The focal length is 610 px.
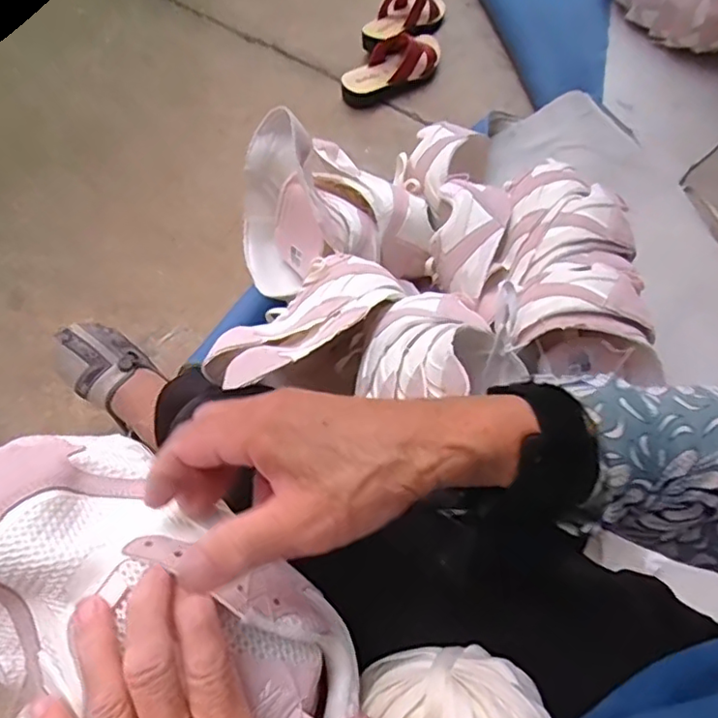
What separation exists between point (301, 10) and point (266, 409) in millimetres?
1302

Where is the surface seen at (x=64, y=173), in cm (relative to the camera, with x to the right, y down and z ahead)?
(-49.9, -31.4, 102.8)

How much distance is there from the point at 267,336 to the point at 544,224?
1.097 feet

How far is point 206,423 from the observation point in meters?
0.270

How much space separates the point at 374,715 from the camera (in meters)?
0.307

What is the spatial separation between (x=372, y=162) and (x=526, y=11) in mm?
628

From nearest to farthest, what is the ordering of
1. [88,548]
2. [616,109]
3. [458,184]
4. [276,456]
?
[276,456] < [88,548] < [458,184] < [616,109]

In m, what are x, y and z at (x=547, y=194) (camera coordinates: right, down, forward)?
(0.213, -0.187, 0.686)

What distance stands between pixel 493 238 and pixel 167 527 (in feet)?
1.585

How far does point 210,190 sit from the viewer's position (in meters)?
1.011

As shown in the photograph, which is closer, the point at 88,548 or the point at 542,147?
the point at 88,548

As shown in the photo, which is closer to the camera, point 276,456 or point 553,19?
point 276,456

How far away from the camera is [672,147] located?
1180 mm

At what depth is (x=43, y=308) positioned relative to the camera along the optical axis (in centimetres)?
87.8

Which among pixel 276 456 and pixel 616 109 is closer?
pixel 276 456

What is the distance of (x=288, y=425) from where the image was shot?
0.822 ft

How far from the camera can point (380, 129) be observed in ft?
3.764

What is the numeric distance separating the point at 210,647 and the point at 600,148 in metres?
1.157

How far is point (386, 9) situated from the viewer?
4.187 ft

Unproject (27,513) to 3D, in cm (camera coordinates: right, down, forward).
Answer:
(-15.2, 7.1, 27.8)

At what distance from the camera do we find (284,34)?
1276 mm

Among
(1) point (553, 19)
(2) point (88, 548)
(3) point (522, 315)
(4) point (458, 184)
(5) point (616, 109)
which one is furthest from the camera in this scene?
(1) point (553, 19)

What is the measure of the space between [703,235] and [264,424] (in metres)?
1.053
